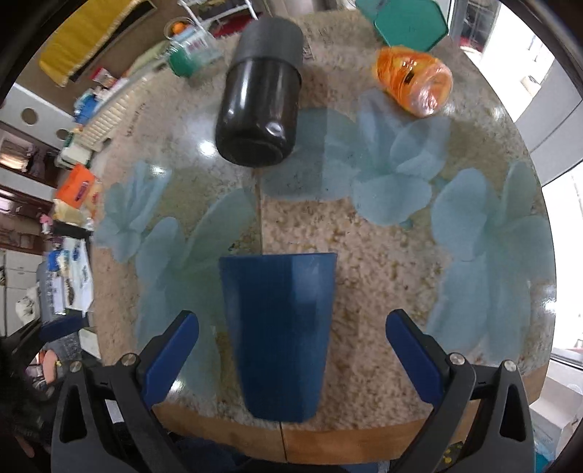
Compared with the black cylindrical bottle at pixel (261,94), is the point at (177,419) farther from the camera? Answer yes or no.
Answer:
yes
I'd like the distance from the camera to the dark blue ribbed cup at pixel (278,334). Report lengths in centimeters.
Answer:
Close to 12.1 centimeters.
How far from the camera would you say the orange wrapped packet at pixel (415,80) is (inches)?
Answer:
I'd estimate 4.9 inches.
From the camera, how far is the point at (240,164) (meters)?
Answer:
0.184 meters or so.
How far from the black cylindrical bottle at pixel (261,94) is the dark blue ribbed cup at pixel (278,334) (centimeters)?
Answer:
It comes to 16.9 centimeters.
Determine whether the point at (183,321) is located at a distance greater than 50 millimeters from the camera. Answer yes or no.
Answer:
yes
